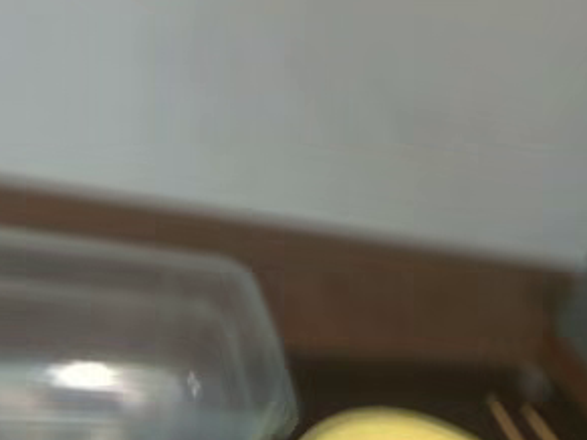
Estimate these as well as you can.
> Give the range difference of the point at <475, 85> relative to the point at <368, 424>.
approximately 231 mm
> Give the range difference of the point at <503, 237> relative to the point at <79, 23>.
approximately 221 mm
> Give the range difference of the point at <317, 233> relative to the point at <35, 223>.
approximately 136 mm
> How far back from the lens is the point at <77, 172>?
approximately 601 mm
